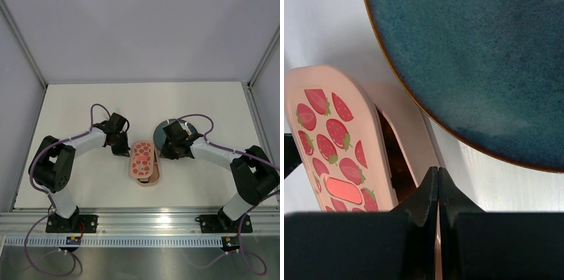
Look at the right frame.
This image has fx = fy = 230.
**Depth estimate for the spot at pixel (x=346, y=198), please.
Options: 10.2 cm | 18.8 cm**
18.8 cm

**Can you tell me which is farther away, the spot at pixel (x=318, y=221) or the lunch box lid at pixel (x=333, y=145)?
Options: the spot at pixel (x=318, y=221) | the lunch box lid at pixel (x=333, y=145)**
the lunch box lid at pixel (x=333, y=145)

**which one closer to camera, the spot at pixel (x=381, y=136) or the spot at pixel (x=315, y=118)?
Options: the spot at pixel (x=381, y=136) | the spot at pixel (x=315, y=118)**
the spot at pixel (x=381, y=136)

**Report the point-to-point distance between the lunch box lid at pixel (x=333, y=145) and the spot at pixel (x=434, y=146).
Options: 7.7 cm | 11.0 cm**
7.7 cm

